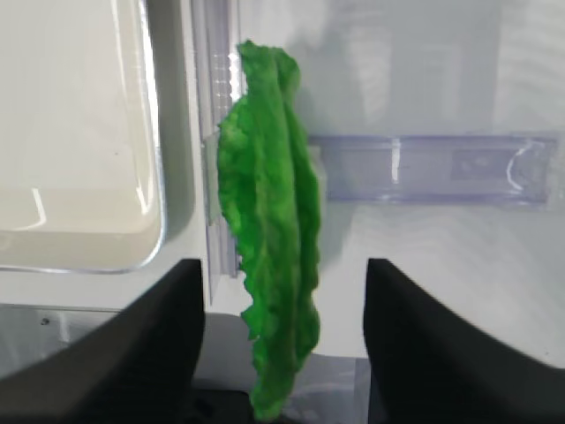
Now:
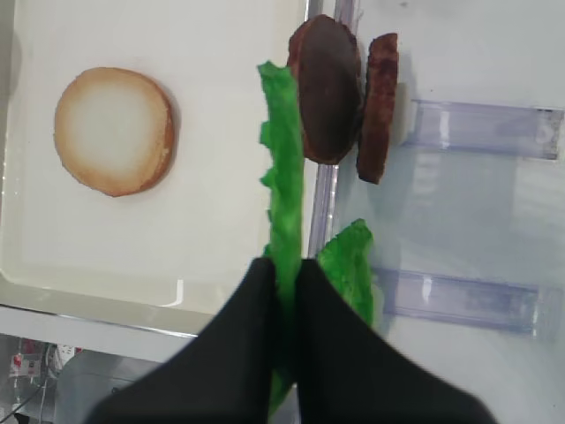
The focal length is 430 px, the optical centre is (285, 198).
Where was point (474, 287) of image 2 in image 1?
[463, 147]
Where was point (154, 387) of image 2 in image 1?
on the gripper
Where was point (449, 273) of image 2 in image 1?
[426, 130]
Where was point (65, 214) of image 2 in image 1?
out of view
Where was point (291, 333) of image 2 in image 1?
on the gripper
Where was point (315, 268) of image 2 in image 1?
on the gripper
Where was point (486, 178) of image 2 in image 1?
out of view
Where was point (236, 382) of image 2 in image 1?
on the gripper
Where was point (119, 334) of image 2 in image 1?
out of view
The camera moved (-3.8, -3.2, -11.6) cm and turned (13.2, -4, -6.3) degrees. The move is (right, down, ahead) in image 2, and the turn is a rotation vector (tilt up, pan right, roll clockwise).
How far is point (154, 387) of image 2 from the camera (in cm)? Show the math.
Match in image 1: it moves with the camera, so can't triangulate
Estimated depth ≈ 6.1 cm
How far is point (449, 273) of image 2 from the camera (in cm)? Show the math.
Match in image 1: (426, 130)
Lens distortion: small
Without the rotation = (426, 130) rotated by (-13.2, 4, 6.3) degrees = (461, 247)
Disparity in y = 247 − 273 = -26 px
Pixels from centre = 247 − 198 = 49 px
Depth = (focal length × move down − pixels from centre × move ahead) ÷ disparity = (430 × (-3.2) − 49 × (-11.6)) ÷ (-26) = (-1376 − (-568.4)) ÷ (-26) = -807.6 ÷ (-26) = 31.1 cm
